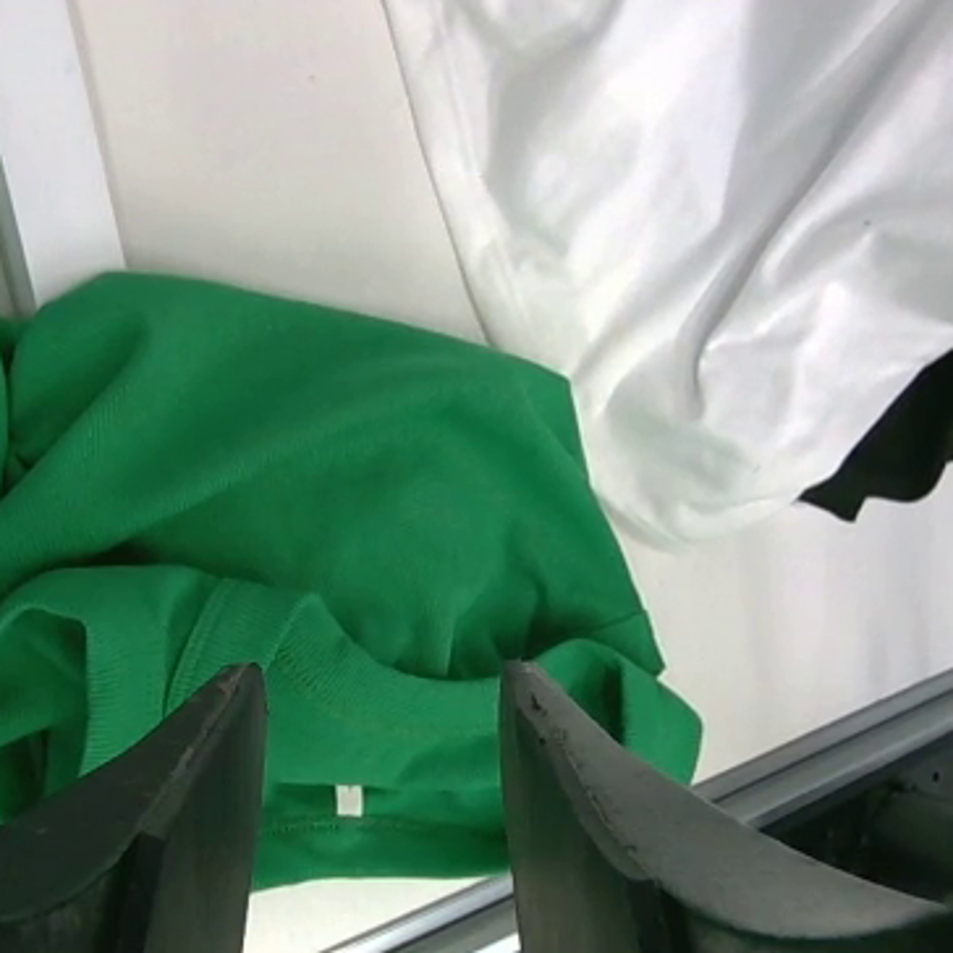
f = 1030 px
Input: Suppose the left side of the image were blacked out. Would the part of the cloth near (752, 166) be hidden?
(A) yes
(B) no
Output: B
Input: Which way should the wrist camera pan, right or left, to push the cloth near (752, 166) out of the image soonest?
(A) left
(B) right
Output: A
